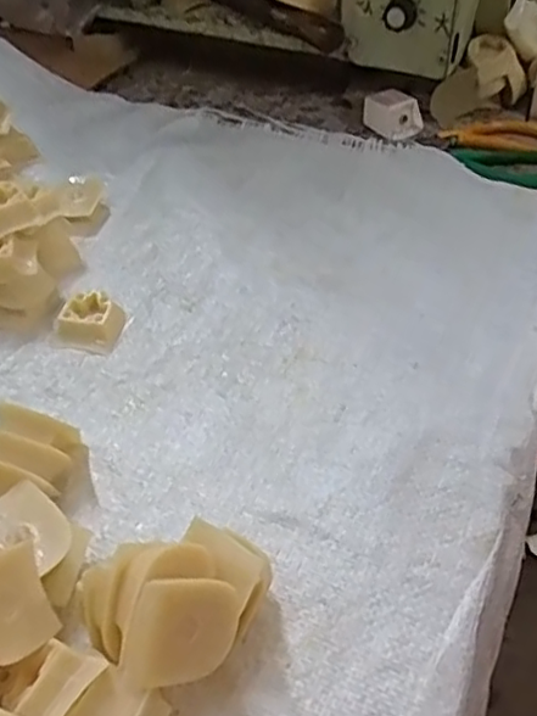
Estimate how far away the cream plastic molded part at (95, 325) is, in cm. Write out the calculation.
Endpoints: (54, 321), (126, 321)
Actual size ≈ 4.5 cm
Size in pixels = 126 − 54 = 72 px
Focal length ≈ 720 px
Depth = focal length × actual size ÷ size in pixels = 720 × 4.5 ÷ 72 = 45.0 cm
